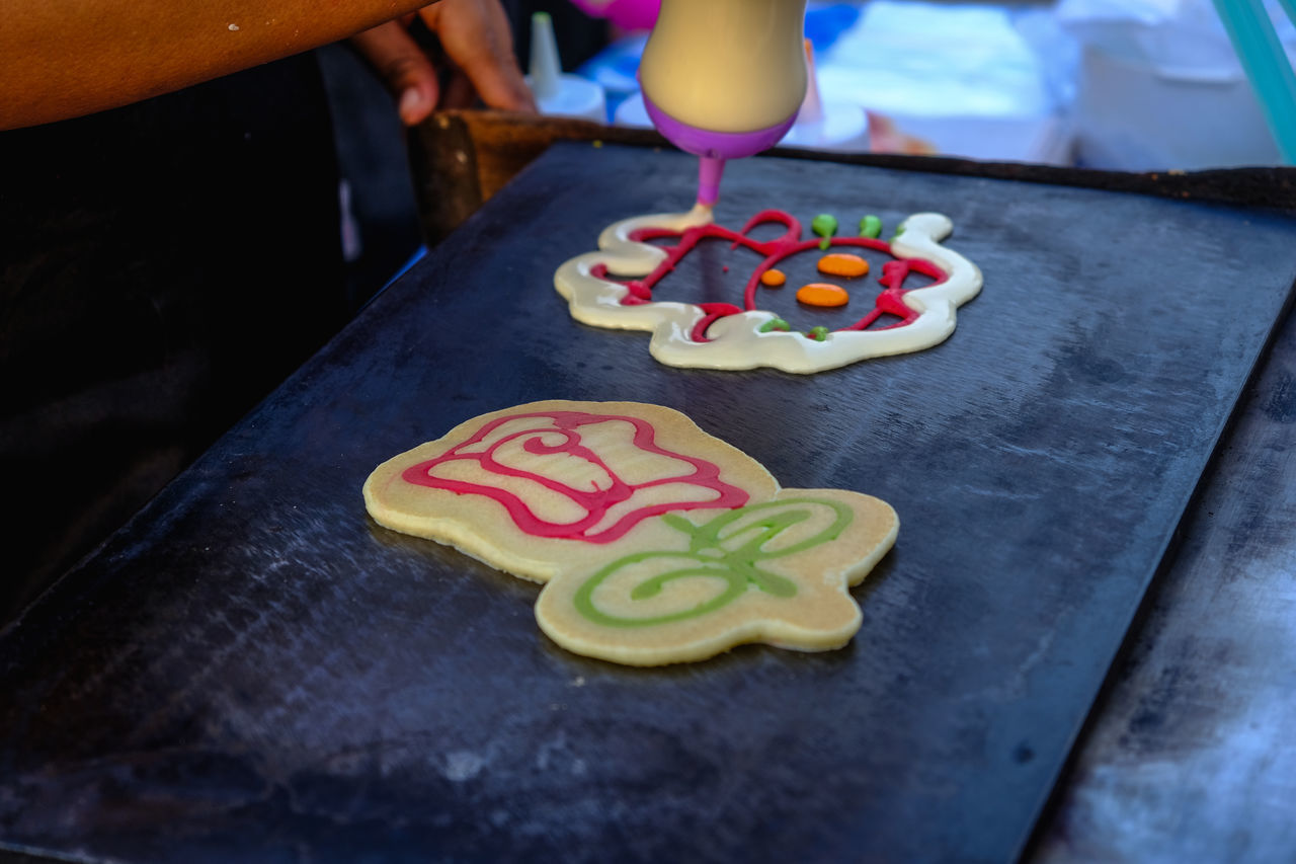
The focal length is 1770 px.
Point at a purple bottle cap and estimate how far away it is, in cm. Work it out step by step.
Location: (714, 146)
Edges: (652, 124), (777, 143)
Size in pixels = sqrt((777 - 652)**2 + (143 - 124)**2) = 126 px
Actual size ~ 4.7 cm
Depth = focal length * actual size / size in pixels = 1770 * 4.7 / 126 = 66.0 cm
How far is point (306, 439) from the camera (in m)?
0.641
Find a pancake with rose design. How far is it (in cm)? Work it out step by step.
Location: (640, 530)
Edges: (380, 467), (859, 580)
Size in pixels = sqrt((859 - 380)**2 + (580 - 467)**2) = 492 px
Actual size ~ 16.3 cm
Depth = focal length * actual size / size in pixels = 1770 * 16.3 / 492 = 58.6 cm
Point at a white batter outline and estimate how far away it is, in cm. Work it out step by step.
Location: (744, 326)
Edges: (558, 291), (970, 299)
Size in pixels = sqrt((970 - 558)**2 + (299 - 291)**2) = 412 px
Actual size ~ 16.5 cm
Depth = focal length * actual size / size in pixels = 1770 * 16.5 / 412 = 70.9 cm
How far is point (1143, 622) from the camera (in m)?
0.560
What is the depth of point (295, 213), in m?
0.851
